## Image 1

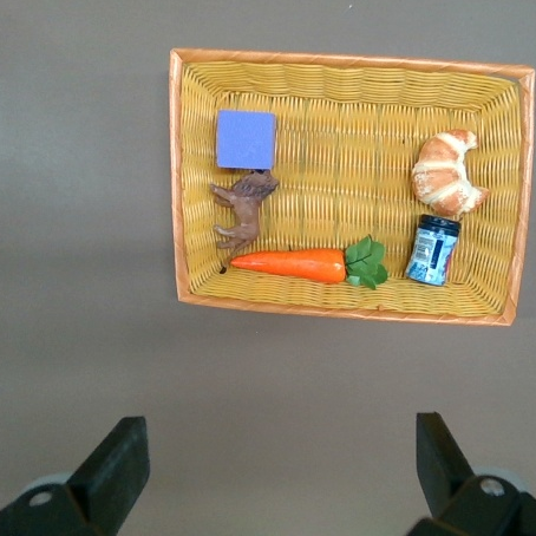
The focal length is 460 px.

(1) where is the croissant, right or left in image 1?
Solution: Right
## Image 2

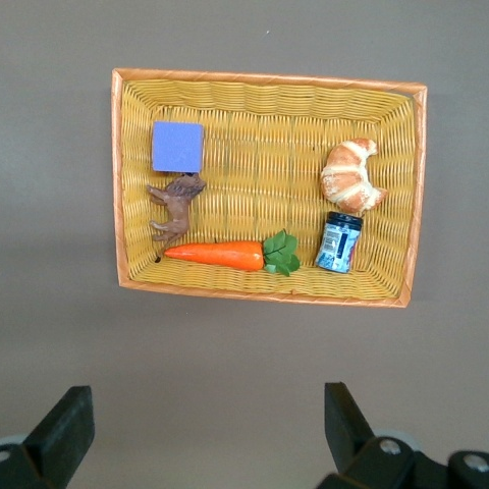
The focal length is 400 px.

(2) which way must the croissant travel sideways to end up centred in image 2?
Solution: Left
